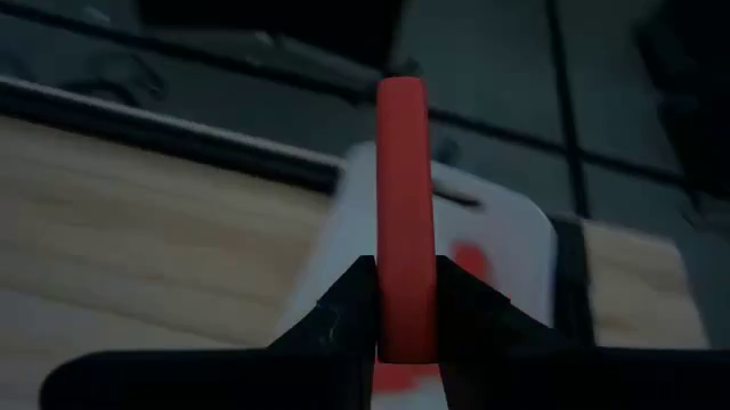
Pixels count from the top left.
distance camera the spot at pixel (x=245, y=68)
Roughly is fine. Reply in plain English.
The distance from the camera to the spot at pixel (x=245, y=68) is 160 centimeters.
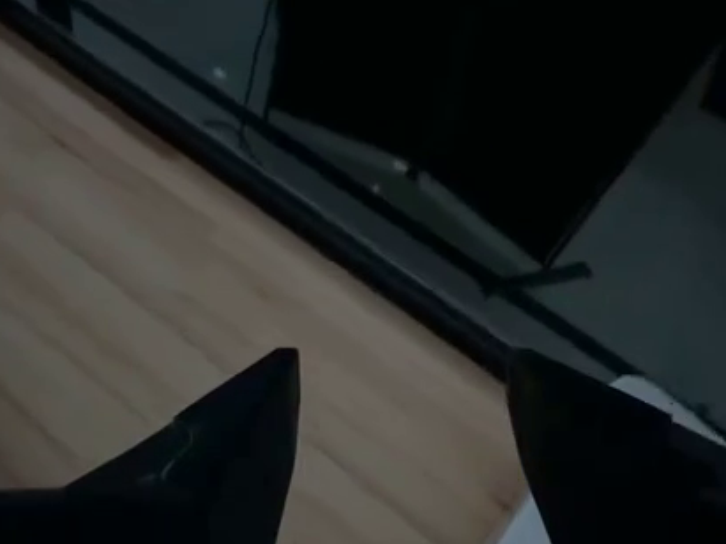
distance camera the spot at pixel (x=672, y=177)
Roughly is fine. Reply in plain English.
The distance from the camera to the spot at pixel (x=672, y=177) is 249 centimeters.
